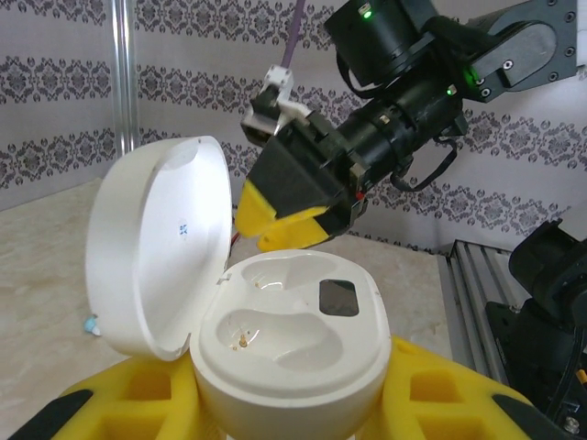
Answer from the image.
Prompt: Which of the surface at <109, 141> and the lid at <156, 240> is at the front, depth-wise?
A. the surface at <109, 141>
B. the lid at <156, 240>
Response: B

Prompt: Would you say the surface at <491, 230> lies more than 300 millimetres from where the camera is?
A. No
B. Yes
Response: B

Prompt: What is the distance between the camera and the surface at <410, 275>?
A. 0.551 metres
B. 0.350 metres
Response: A

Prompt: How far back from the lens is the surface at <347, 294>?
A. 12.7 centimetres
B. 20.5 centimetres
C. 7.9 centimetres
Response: C

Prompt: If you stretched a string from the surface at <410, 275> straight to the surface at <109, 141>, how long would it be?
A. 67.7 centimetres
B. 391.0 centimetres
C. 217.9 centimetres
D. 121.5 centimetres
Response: A

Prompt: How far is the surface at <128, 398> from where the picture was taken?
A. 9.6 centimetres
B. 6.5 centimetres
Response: B

